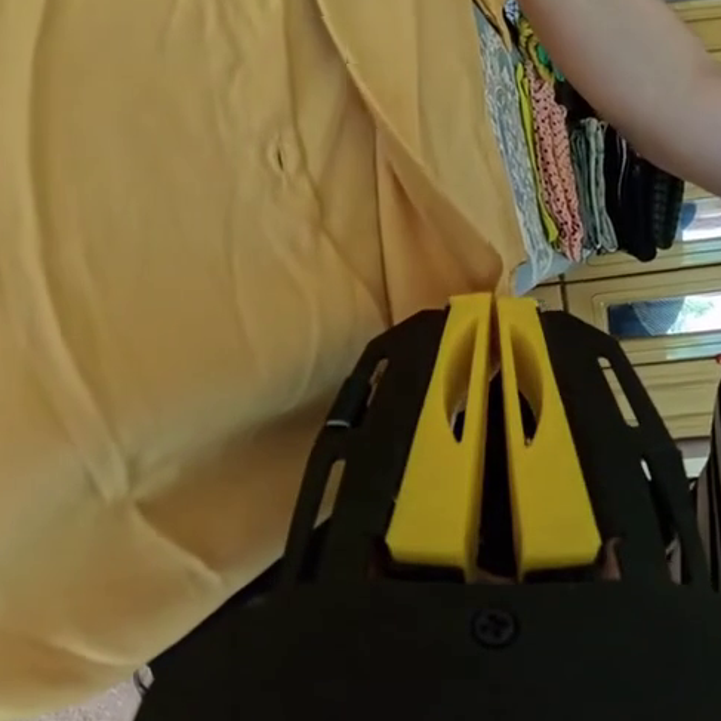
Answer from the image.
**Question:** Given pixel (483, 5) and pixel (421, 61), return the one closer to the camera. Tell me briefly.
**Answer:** Pixel (421, 61) is closer to the camera.

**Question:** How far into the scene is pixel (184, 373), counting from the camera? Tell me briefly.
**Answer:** Looks like 13.9 centimetres.

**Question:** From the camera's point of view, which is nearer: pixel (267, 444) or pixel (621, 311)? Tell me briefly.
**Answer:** Pixel (267, 444).

